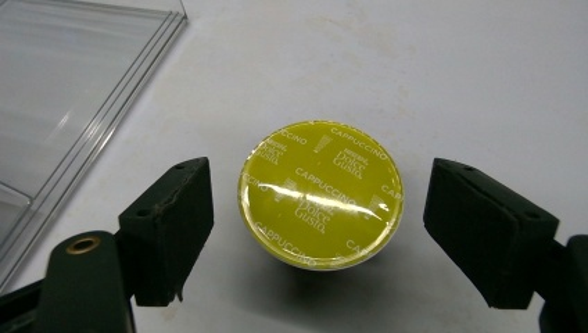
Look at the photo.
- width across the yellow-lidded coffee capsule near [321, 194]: 5.3 centimeters
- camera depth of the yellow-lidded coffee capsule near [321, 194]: 9.7 centimeters
